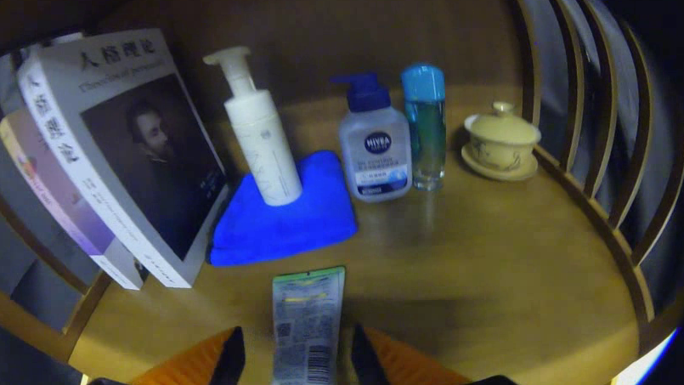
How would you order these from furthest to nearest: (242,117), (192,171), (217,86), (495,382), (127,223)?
(217,86)
(192,171)
(242,117)
(127,223)
(495,382)

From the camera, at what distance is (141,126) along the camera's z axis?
0.607 ft

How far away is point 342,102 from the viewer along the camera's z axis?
315mm

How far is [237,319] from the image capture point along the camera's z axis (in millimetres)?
182

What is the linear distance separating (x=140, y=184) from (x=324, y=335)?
18.8 centimetres

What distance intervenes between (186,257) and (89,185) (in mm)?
117

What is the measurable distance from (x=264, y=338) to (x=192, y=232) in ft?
0.45

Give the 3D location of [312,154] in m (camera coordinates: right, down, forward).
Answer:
(-0.037, -0.056, 0.351)

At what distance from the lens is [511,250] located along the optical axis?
7.82 inches

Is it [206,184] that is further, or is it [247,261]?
[206,184]

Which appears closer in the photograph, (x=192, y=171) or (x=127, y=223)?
(x=127, y=223)

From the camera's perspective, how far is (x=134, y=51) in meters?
0.17

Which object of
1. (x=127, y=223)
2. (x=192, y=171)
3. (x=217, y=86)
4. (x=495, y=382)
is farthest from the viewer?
(x=217, y=86)

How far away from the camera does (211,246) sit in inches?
10.09

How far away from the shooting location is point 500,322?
149mm

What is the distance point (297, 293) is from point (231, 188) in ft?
0.68

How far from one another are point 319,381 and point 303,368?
0.01 metres

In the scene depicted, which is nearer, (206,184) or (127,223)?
(127,223)

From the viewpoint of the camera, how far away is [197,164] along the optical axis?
0.27m

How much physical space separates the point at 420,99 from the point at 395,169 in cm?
7.6

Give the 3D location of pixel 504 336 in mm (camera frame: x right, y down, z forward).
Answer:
(114, 104, 138)

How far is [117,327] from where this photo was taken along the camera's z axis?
0.568ft

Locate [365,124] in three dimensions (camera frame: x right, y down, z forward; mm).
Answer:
(20, -63, 219)
